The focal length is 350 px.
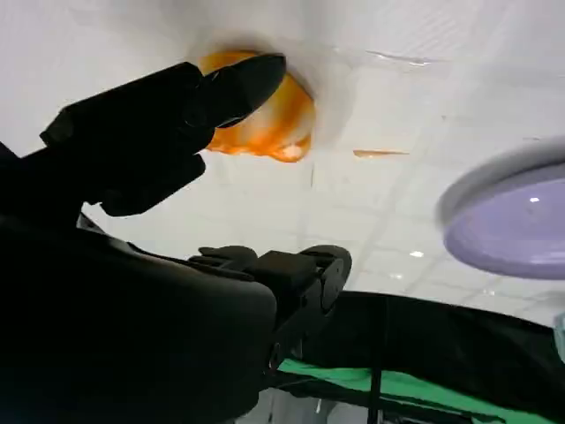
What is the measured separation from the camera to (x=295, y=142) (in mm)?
252

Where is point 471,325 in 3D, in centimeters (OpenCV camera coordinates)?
(48.9, 28.6, 88.9)

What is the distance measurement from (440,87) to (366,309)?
0.783m

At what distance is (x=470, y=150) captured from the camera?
25.7cm

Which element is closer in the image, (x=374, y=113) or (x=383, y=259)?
(x=374, y=113)

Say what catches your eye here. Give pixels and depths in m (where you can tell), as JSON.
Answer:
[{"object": "plate", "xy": [513, 221], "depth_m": 0.324}, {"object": "bread", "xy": [278, 124]}]

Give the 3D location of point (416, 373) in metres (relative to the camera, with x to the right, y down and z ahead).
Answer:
(0.329, 0.390, 0.847)

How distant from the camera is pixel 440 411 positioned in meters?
1.094

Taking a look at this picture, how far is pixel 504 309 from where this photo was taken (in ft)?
1.732

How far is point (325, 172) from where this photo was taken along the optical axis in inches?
12.40

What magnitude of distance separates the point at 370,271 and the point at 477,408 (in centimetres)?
71.3

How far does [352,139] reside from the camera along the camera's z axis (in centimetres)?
27.1

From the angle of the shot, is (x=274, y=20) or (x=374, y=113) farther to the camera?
(x=374, y=113)

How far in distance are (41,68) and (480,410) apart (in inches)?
44.88

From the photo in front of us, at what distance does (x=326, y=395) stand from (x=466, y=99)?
1.150 meters

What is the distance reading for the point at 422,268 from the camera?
0.447 m

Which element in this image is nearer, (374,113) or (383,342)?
(374,113)

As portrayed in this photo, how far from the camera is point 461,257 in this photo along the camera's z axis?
0.365 meters
